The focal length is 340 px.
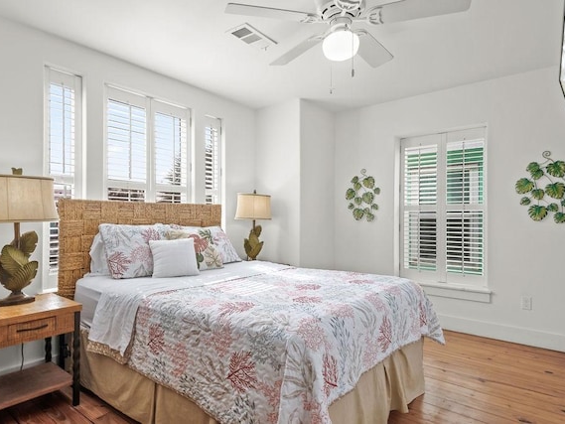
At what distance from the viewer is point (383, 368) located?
78.9 inches

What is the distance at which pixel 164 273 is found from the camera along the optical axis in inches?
104

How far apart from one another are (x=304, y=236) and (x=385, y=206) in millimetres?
1104

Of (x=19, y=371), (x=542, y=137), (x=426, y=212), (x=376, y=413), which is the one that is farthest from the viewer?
(x=426, y=212)

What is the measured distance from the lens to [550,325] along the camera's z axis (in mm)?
3328

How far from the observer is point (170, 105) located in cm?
364

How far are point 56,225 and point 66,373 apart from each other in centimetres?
113

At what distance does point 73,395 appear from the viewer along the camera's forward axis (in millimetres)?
2198

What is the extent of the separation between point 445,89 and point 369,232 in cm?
188

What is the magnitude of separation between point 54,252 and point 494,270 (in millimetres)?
4174

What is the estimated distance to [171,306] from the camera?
1890 mm

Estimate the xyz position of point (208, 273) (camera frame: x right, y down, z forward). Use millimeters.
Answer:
(-629, 519, 2860)

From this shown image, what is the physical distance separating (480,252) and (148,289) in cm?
342

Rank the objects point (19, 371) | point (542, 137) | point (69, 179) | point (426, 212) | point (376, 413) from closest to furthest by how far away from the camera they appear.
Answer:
point (376, 413)
point (19, 371)
point (69, 179)
point (542, 137)
point (426, 212)

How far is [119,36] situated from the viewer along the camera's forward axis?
273 cm

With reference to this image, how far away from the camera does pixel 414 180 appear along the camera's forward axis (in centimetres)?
427

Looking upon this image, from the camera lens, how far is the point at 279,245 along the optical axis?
14.3 ft

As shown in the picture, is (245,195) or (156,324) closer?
(156,324)

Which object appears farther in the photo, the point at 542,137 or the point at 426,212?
the point at 426,212

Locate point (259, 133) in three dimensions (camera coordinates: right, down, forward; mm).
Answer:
(-312, -1059, 4606)

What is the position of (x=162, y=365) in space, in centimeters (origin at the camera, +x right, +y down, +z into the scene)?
(-65, 84, 184)

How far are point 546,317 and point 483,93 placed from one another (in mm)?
2323

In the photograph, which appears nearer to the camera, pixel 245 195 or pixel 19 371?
pixel 19 371
